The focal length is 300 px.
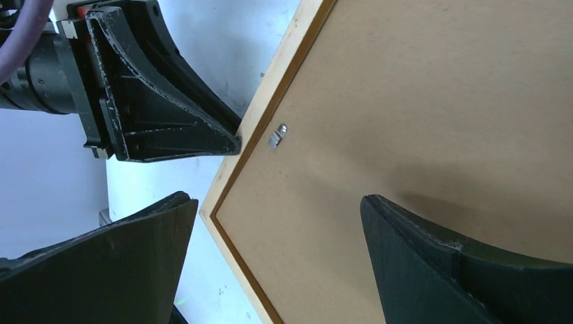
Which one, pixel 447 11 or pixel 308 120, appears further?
pixel 308 120

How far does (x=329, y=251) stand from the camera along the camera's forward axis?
20.2 centimetres

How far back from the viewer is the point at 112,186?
21.76 inches

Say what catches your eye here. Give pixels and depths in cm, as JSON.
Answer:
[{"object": "backing", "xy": [422, 99], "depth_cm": 14.8}]

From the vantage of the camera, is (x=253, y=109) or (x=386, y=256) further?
(x=253, y=109)

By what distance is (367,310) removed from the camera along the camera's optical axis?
0.620 feet

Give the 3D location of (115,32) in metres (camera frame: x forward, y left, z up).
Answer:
(0.173, 0.100, 0.076)

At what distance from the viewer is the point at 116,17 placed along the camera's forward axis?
6.85 inches

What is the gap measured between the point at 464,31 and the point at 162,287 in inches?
6.46

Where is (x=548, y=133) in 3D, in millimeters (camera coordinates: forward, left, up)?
(121, -106, 11)

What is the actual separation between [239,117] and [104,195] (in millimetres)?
505

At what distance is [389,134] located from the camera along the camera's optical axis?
0.162 m

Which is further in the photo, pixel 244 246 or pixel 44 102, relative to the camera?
pixel 244 246

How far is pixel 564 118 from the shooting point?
11.8cm

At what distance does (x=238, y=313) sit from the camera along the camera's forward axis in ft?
1.028

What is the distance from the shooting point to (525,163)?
12.8 cm

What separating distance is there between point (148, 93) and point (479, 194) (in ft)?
0.667

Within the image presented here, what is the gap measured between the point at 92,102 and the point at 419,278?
20.9cm
